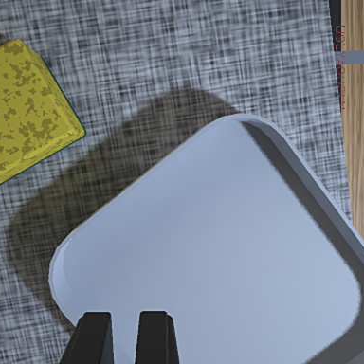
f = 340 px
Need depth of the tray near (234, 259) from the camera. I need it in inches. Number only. 9.3
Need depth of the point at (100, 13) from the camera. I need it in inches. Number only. 8.5
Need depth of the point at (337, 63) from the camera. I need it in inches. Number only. 9.1
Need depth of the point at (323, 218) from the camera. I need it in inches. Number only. 9.4
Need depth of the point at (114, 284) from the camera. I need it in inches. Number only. 9.2
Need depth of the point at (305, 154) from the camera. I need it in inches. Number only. 9.3
